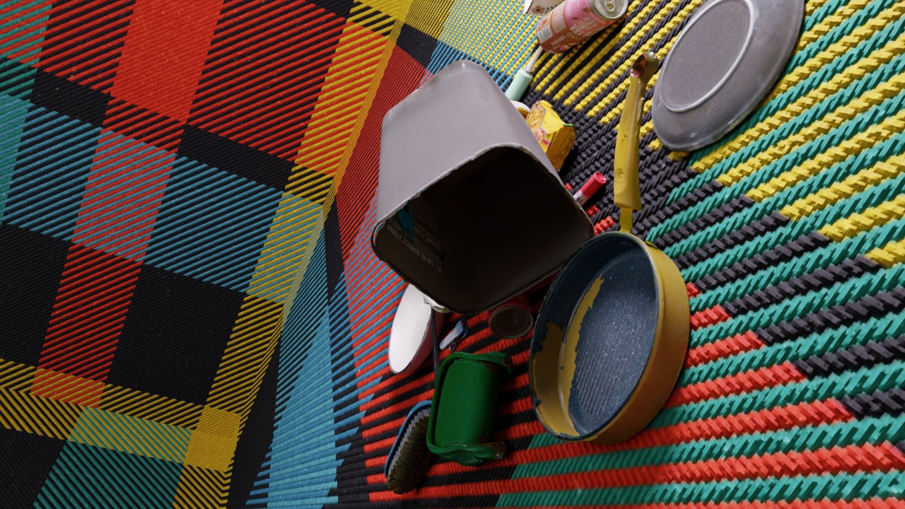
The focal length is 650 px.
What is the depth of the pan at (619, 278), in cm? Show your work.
Opposite edges: (657, 57), (538, 419)
Physical size across the line of sight: about 34.9 cm
Size in pixels = sqrt((657 - 538)^2 + (419 - 57)^2) = 381 px
Distance from the camera = focal length * physical size / size in pixels = 650 * 34.9 / 381 = 59.5 cm
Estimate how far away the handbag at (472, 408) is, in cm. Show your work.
Opposite edges: (467, 353), (468, 466)
Physical size across the line of sight: about 13.5 cm
Size in pixels = sqrt((468 - 467)^2 + (466 - 353)^2) = 113 px
Distance from the camera = focal length * physical size / size in pixels = 650 * 13.5 / 113 = 77.7 cm
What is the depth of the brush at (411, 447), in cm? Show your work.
Opposite edges: (431, 400), (391, 489)
Physical size across the line of sight: about 13.9 cm
Size in pixels = sqrt((431 - 391)^2 + (489 - 400)^2) = 98 px
Distance from the camera = focal length * physical size / size in pixels = 650 * 13.9 / 98 = 92.2 cm
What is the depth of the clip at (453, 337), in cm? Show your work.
Opposite edges: (464, 322), (440, 350)
Physical size across the line of sight: about 5.5 cm
Size in pixels = sqrt((464 - 440)^2 + (350 - 322)^2) = 37 px
Distance from the camera = focal length * physical size / size in pixels = 650 * 5.5 / 37 = 96.6 cm
